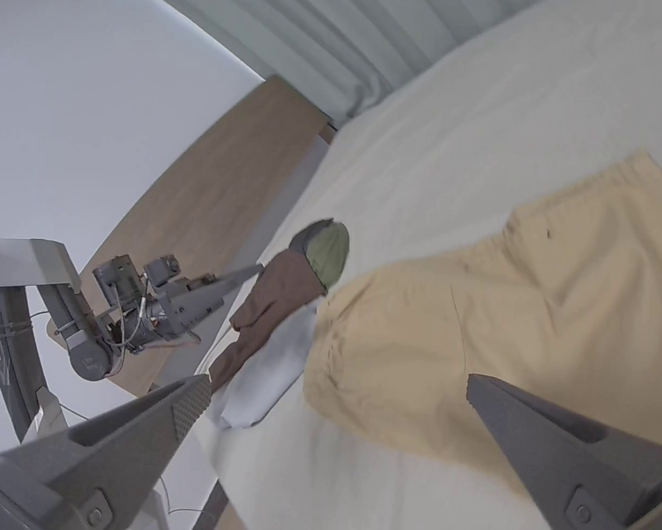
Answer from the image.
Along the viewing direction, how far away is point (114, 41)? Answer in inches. Roughly 33.1 in.
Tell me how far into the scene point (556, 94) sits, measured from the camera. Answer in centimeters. The camera is 31.7 cm from point (556, 94).
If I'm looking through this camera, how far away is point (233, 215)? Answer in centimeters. Approximately 104.2 cm.
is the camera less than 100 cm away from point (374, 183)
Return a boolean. True
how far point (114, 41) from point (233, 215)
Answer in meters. Just about 1.053 m.
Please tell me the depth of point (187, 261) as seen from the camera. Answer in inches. It's roughly 36.4 in from the lens.
